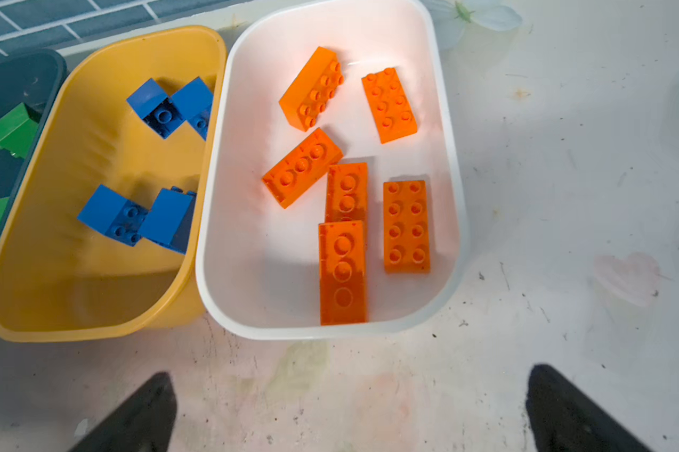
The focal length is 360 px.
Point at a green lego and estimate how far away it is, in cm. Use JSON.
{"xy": [13, 131], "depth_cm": 36.9}
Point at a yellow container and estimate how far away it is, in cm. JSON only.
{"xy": [70, 287], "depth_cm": 30.3}
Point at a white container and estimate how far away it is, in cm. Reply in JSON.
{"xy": [258, 273], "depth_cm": 27.4}
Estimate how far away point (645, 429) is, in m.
0.199
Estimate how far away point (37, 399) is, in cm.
28.0
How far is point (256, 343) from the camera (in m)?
0.262
